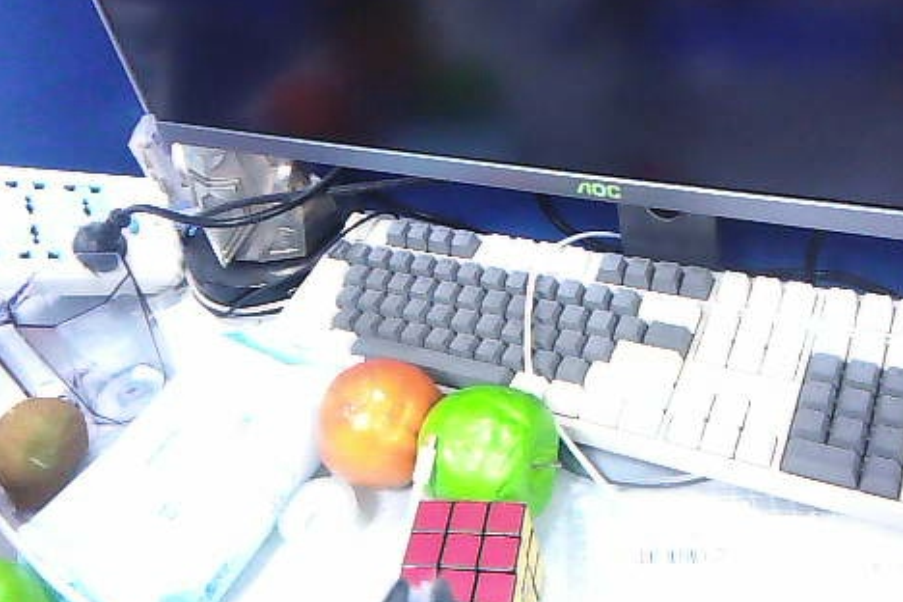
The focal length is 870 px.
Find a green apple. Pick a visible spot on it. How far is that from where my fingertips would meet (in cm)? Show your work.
Where the fingertips would meet: pixel (419, 593), depth ≈ 9.6 cm
Green apple: pixel (496, 437), depth ≈ 46.3 cm
Ahead = object depth - fingertip depth = 46.3 - 9.6 = 36.7 cm
Right of the fingertips ≈ 0.7 cm
Down from the fingertips ≈ 6.1 cm
Total distance = √(ahead² + right² + down²) = √(36.7² + 0.7² + 6.1²) = 37.2 cm
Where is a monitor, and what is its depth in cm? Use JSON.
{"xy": [813, 8], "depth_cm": 34.4}
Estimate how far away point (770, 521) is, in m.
0.470
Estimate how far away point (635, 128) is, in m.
0.416
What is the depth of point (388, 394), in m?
0.505
